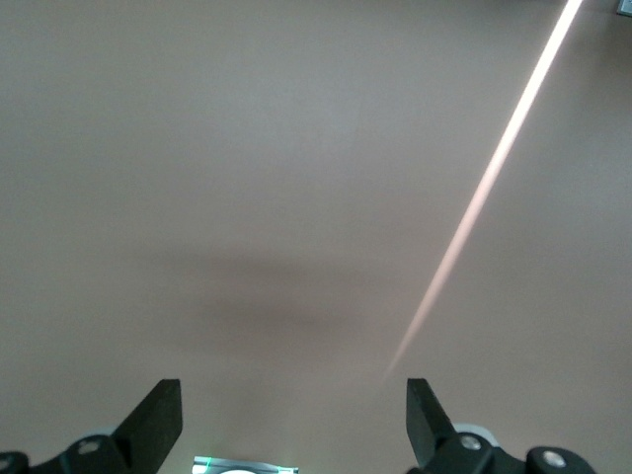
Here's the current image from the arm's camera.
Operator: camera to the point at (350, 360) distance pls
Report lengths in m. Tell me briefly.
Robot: Around 0.691 metres.
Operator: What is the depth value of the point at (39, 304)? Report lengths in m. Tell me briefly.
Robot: Estimated at 0.636 metres.
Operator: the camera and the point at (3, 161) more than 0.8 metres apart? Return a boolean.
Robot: False
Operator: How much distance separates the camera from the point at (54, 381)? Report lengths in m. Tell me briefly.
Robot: That's 0.664 metres.
